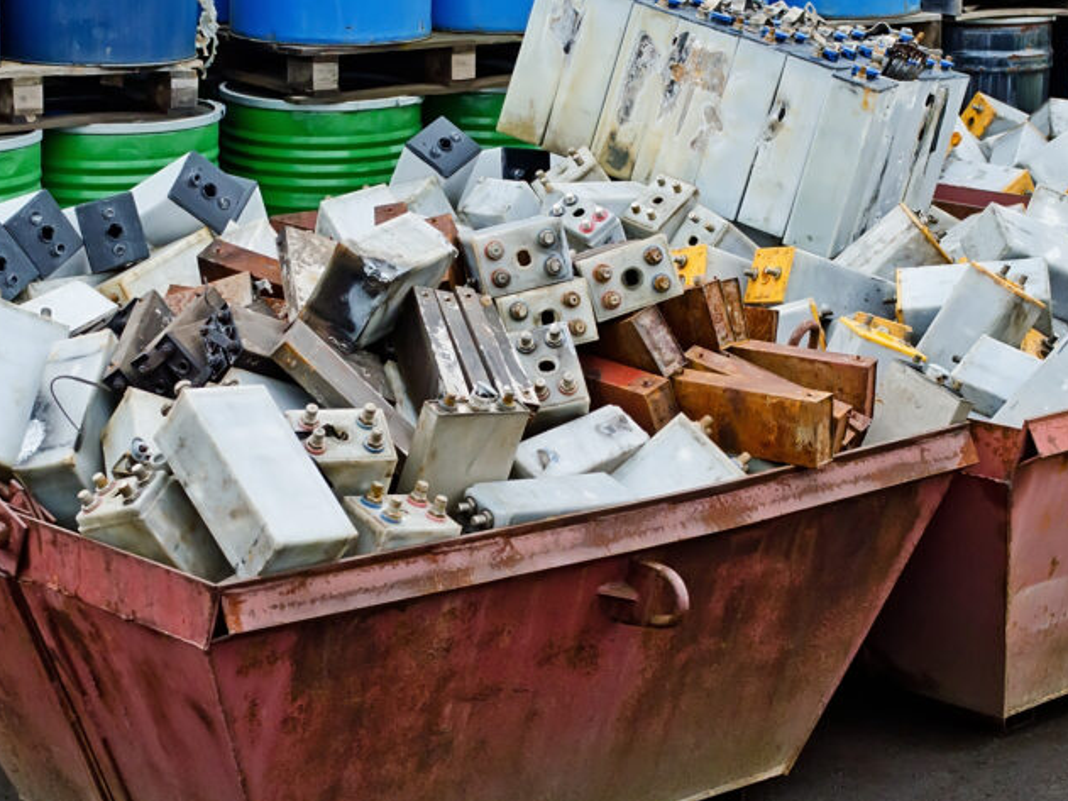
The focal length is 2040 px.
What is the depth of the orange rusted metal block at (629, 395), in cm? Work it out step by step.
Edge pixels: (581, 362), (677, 411)
Physical span ≈ 21.4 cm
Apparent span = √((677 - 581)² + (411 - 362)²) = 108 px
Distance from the camera = focal length · physical span / apparent span = 2040 · 21.4 / 108 = 404.2 cm
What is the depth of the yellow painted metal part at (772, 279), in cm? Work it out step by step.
Edge pixels: (776, 246), (763, 305)
Physical span ≈ 14.4 cm
Apparent span = √((776 - 763)² + (305 - 246)²) = 60 px
Distance from the camera = focal length · physical span / apparent span = 2040 · 14.4 / 60 = 489.6 cm
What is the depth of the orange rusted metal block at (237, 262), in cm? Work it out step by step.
Edge pixels: (197, 259), (280, 267)
Physical span ≈ 18.4 cm
Apparent span = √((280 - 197)² + (267 - 259)²) = 83 px
Distance from the camera = focal length · physical span / apparent span = 2040 · 18.4 / 83 = 452.2 cm
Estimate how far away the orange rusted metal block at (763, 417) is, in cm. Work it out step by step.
Edge pixels: (680, 407), (833, 434)
Physical span ≈ 29.7 cm
Apparent span = √((833 - 680)² + (434 - 407)²) = 155 px
Distance from the camera = focal length · physical span / apparent span = 2040 · 29.7 / 155 = 390.9 cm
